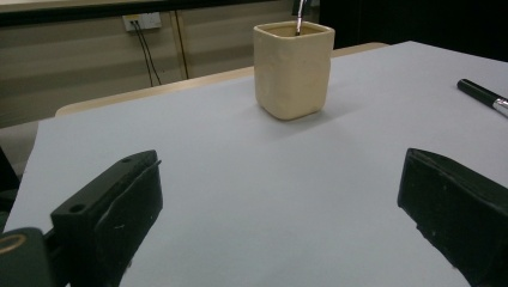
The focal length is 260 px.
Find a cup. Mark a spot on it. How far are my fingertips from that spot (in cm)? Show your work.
Where the fingertips would meet: at (278, 158), depth ≈ 11.2 cm
Cup: at (291, 56), depth ≈ 29.1 cm
Forward = object depth − fingertip depth = 29.1 − 11.2 = 17.9 cm
Right of the fingertips ≈ 3.2 cm
Down from the fingertips ≈ -10.4 cm
Straight-line distance = √(forward² + right² + down²) = √(17.9² + 3.2² + (-10.4)²) = 20.9 cm
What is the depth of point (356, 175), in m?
0.257
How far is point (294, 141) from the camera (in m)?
0.308
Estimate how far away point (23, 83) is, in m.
1.139
